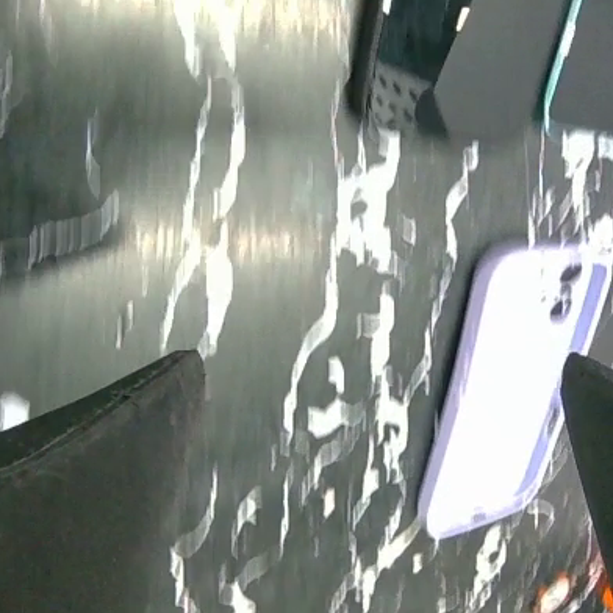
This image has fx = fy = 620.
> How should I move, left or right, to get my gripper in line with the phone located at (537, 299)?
Right
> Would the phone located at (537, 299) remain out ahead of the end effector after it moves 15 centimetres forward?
No
